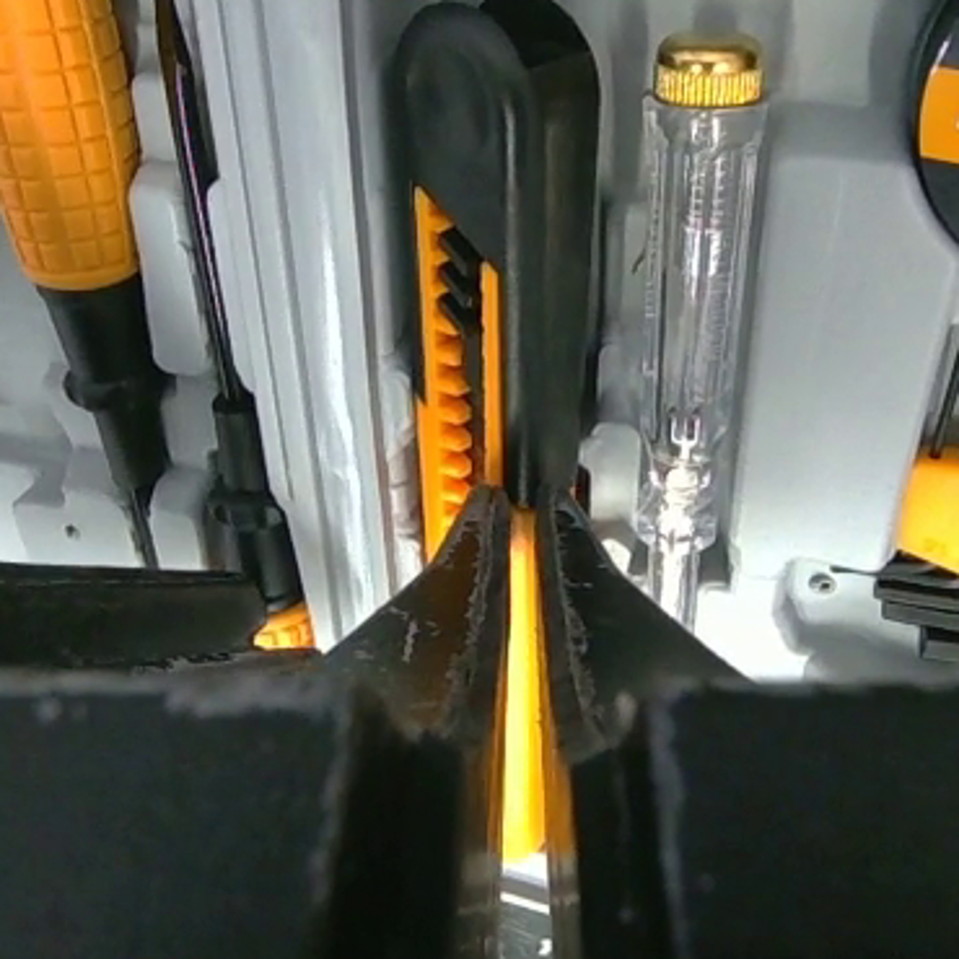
Query: How far do I shift left or right to line up with the orange-handled screwdriver at pixel x=29, y=11?
Result: 6.6 cm to the left
Query: Is the gold cap at pixel x=703, y=71 less than 10 cm from the gripper's fingertips? Yes or no?
Result: yes
Query: Ignoring left-right and up-down, how far ahead of the fingers along the tool axis is the orange-handled screwdriver at pixel x=29, y=11?
Result: 4.4 cm
